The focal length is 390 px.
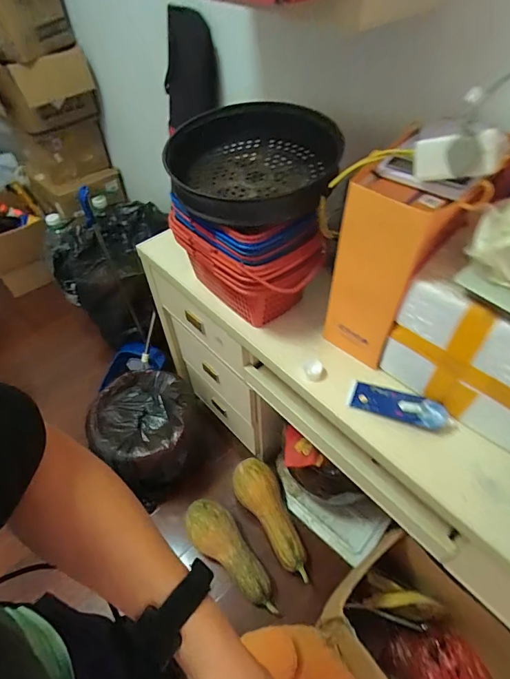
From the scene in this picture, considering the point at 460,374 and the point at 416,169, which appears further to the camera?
the point at 460,374

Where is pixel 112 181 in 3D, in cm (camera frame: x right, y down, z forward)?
(-63.3, -70.4, 171.5)

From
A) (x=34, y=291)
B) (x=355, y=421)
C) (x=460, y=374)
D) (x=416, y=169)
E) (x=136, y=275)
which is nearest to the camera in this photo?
(x=416, y=169)

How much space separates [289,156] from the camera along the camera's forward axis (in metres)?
0.779

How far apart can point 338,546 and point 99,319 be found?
3.945ft

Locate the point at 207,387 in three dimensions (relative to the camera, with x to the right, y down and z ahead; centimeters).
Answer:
(-16.0, 16.0, 128.5)

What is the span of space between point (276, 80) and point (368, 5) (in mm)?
207

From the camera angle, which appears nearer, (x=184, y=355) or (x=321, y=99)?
(x=321, y=99)

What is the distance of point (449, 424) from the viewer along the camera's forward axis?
644 mm

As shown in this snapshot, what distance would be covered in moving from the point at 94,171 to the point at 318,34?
134.3 centimetres

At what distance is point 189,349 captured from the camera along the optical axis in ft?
3.949

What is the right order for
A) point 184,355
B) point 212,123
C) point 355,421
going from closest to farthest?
1. point 355,421
2. point 212,123
3. point 184,355

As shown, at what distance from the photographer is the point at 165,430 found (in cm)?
114.3

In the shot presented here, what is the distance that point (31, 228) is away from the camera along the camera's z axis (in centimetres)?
157.8

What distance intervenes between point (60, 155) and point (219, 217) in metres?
1.268

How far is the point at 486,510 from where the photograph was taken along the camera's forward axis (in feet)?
1.917

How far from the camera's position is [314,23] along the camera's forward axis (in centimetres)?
64.5

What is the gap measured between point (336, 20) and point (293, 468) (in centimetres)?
98.1

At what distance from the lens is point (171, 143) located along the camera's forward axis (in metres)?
0.789

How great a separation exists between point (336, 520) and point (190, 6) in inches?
58.57

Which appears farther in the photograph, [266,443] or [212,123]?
[266,443]

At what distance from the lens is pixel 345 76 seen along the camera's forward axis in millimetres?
800

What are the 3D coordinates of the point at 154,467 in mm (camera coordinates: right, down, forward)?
(-303, 389, 1166)
